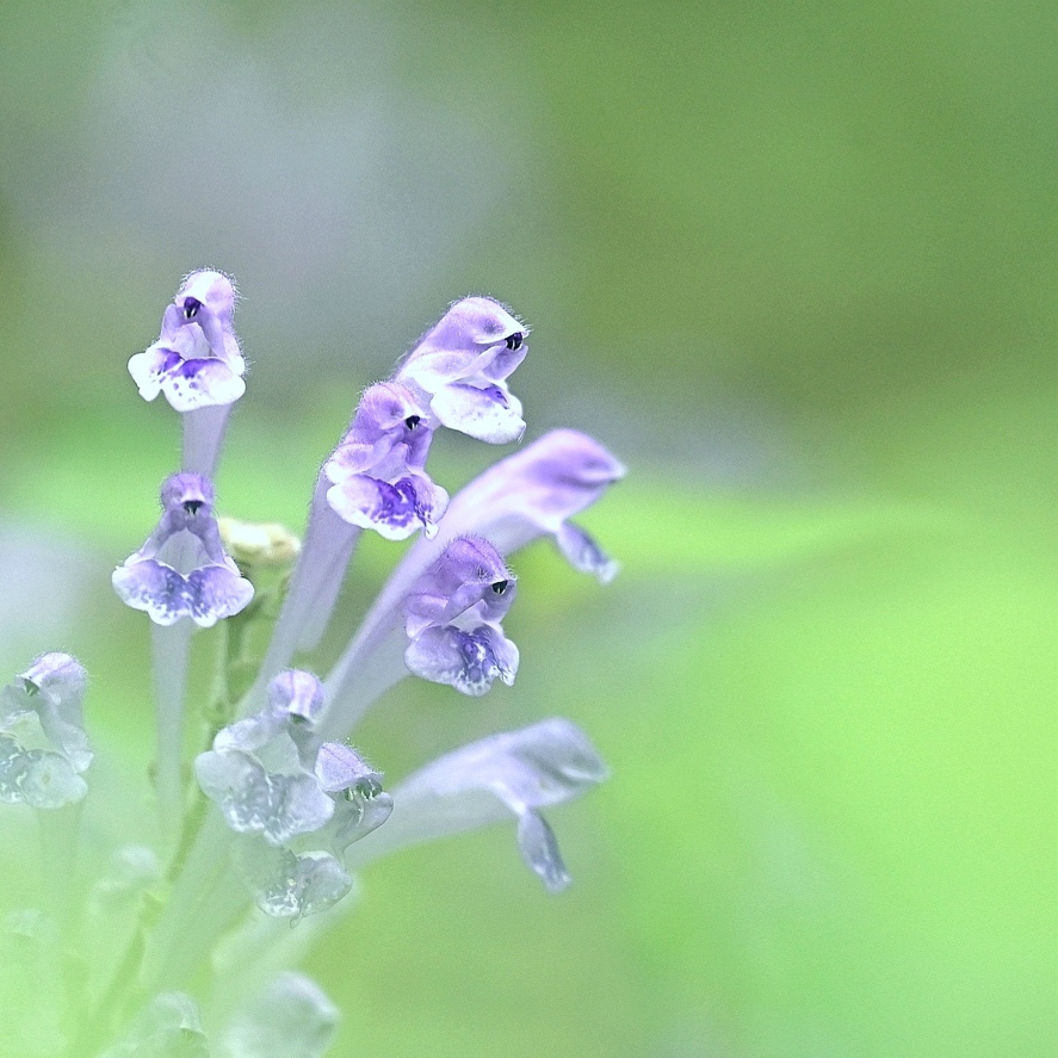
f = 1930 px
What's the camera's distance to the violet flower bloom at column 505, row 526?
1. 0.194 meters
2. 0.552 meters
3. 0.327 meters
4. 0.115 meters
4. 0.115 meters

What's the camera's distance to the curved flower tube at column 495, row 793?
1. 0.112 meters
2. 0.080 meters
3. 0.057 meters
1. 0.112 meters

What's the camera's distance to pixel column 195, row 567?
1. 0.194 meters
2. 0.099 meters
2. 0.099 meters

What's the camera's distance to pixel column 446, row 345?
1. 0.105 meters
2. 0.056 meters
1. 0.105 meters

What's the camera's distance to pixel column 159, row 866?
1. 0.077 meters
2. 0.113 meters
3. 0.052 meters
2. 0.113 meters

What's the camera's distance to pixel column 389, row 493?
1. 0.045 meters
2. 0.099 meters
2. 0.099 meters

